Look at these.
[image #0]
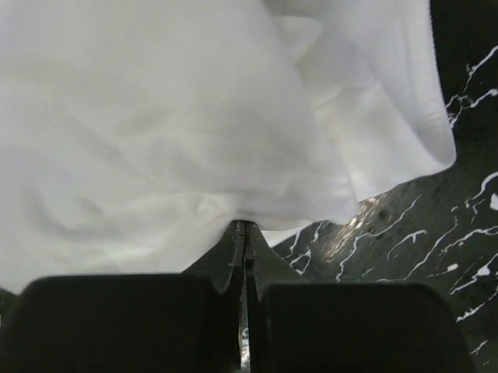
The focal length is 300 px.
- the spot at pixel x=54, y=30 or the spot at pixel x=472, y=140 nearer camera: spot at pixel x=54, y=30
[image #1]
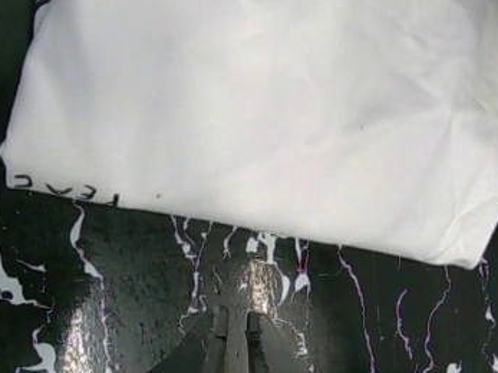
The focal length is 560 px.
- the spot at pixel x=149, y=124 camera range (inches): 7.9
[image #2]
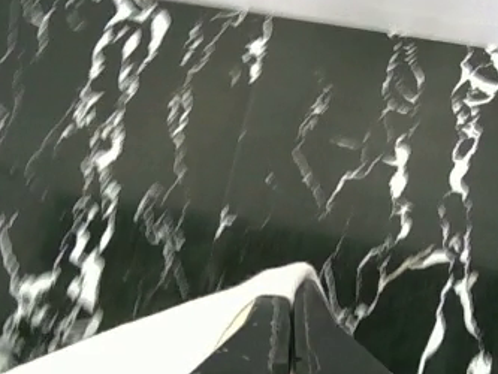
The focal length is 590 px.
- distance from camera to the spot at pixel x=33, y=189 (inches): 14.1
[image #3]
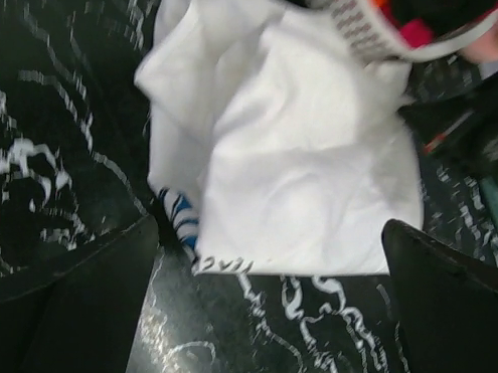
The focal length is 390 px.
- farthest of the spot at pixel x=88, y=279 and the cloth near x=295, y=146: cloth near x=295, y=146
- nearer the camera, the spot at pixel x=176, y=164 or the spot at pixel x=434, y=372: spot at pixel x=434, y=372
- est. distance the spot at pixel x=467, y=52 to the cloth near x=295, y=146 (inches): 14.2
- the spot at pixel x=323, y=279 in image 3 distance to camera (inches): 14.7
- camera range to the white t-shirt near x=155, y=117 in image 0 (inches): 5.1
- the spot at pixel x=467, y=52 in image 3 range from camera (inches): 19.9
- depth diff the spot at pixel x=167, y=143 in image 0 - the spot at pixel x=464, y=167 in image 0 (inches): -0.9
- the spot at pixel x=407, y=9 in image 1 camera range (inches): 10.0
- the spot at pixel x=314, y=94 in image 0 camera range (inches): 5.1
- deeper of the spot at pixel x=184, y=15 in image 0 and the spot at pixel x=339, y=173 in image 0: spot at pixel x=339, y=173 in image 0
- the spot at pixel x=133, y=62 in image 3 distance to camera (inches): 12.0
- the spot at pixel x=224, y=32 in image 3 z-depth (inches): 12.9
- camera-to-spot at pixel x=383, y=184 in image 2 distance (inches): 12.7
